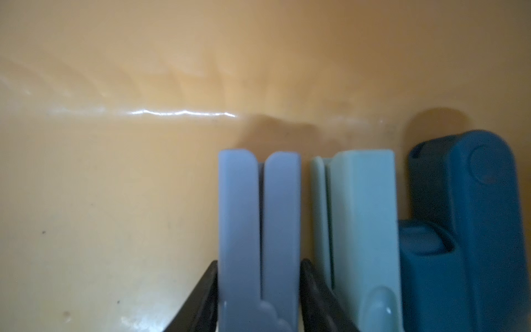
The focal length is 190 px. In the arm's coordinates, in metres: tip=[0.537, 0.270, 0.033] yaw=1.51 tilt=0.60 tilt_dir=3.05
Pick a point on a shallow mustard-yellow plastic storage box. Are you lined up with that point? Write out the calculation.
Shallow mustard-yellow plastic storage box: pixel (114, 187)
Going straight down, the gripper lands at: (263, 271)
Error right in the picture ≈ -0.078 m
Error up in the picture ≈ 0.039 m
Picture right, in the arm's axes = (cos(yaw), sin(yaw)) = (cos(1.51), sin(1.51)) = (0.061, 0.998)
Picture up, in the arm's axes = (-sin(yaw), cos(yaw)) = (-0.998, 0.061)
Move = error right × picture right + error up × picture up = -0.078 × (0.061, 0.998) + 0.039 × (-0.998, 0.061) = (-0.044, -0.075) m
Target = tip + move = (0.537, 0.270) + (-0.044, -0.075) = (0.493, 0.195) m
Length of the move = √((-0.044)² + (-0.075)²) = 0.087 m
Lined up (within 0.02 m)? 0.087 ≥ 0.02, so no
